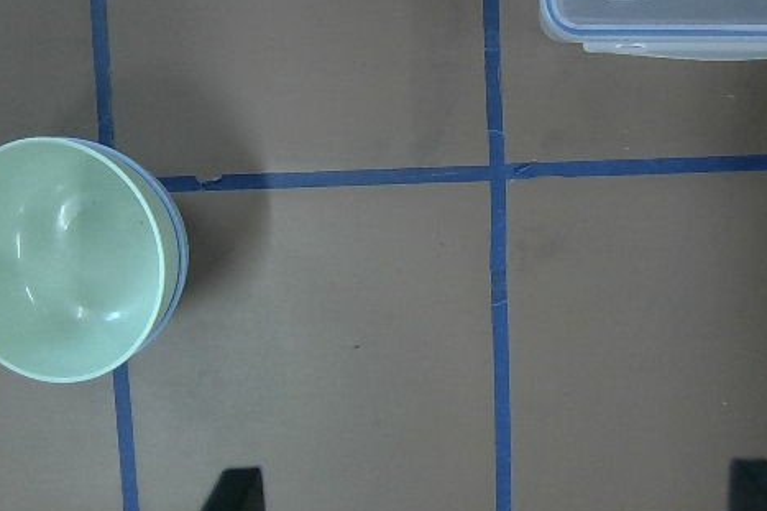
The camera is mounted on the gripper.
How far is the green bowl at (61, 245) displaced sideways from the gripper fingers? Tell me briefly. For the green bowl at (61, 245): 0.246 m to the left.
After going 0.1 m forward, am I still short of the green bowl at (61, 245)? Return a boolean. true
